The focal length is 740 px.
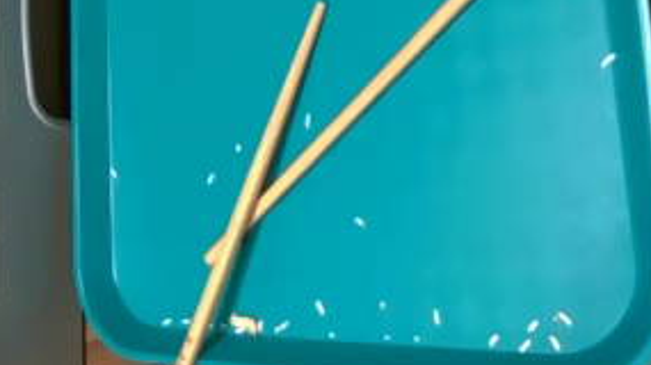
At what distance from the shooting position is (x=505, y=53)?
0.288m

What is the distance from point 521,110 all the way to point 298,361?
0.144 meters

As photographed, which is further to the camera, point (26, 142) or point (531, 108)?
point (26, 142)

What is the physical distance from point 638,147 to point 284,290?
0.546ft

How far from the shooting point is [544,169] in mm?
282

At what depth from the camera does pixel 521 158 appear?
0.939 ft

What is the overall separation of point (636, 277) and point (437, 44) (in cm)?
11.5

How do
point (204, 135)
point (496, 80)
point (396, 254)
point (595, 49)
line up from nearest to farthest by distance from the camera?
point (595, 49) < point (496, 80) < point (396, 254) < point (204, 135)

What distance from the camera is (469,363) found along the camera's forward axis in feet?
0.971

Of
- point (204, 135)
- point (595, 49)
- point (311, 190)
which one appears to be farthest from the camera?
point (204, 135)

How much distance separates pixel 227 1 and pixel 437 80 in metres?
0.123

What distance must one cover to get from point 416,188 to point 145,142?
0.161 meters

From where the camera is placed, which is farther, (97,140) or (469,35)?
(97,140)

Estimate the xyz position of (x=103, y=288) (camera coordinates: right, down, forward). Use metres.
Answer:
(-0.120, 0.057, 0.406)

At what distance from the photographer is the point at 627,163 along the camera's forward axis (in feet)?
0.870

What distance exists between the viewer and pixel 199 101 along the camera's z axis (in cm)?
37.4

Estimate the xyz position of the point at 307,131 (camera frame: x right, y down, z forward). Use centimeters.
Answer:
(-0.9, -2.4, 33.9)

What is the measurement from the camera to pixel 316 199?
33.8 cm

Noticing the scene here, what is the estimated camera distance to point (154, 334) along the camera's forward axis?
1.277 ft

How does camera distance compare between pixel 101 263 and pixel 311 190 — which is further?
pixel 101 263

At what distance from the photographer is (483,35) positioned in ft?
0.962

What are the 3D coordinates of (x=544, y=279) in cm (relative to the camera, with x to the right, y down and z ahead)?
(8.1, 3.5, 28.3)

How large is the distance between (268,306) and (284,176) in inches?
2.42
